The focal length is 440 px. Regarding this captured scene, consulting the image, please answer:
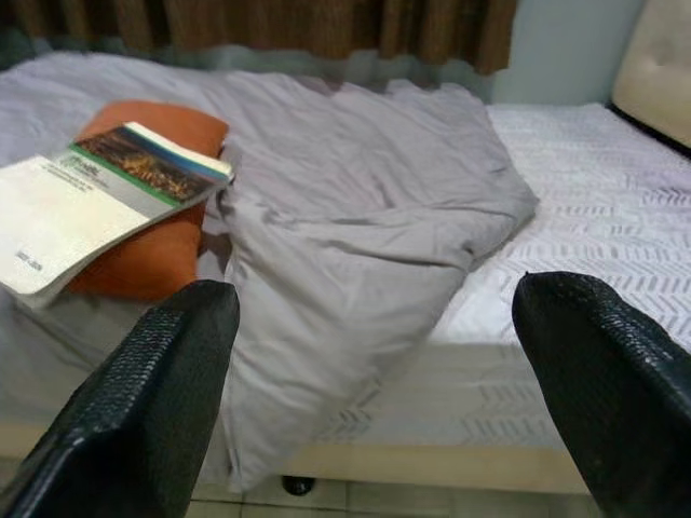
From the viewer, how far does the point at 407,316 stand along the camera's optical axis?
1.683 feet

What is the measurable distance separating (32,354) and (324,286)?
35.5 centimetres

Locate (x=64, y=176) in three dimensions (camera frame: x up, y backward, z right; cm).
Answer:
(9.5, -51.0, -33.6)

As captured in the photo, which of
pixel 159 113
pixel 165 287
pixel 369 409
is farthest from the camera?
pixel 159 113

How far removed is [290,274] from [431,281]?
0.173m

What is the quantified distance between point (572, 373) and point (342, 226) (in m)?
0.533

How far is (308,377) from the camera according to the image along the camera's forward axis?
0.479 meters

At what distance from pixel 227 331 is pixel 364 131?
3.097ft

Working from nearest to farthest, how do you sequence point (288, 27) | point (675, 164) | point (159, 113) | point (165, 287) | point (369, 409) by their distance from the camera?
point (165, 287)
point (369, 409)
point (159, 113)
point (675, 164)
point (288, 27)

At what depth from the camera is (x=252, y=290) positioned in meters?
0.504

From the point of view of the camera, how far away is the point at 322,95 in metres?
1.165

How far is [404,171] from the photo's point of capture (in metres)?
0.828

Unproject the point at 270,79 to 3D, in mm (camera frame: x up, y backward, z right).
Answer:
(497, -1217, -221)

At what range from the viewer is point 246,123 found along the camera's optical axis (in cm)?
97.5

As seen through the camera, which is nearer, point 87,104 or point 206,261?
point 206,261

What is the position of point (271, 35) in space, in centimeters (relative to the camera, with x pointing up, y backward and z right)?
(60.7, -118.6, -21.3)

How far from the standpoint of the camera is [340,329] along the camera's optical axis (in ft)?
1.584

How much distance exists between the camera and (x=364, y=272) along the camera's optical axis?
20.64 inches

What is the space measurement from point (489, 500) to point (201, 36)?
50.84 inches

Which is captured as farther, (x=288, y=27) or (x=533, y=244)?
(x=288, y=27)

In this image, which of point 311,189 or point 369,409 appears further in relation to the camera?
point 311,189

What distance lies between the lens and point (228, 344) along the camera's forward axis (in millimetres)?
99

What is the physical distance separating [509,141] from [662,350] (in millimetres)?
1075
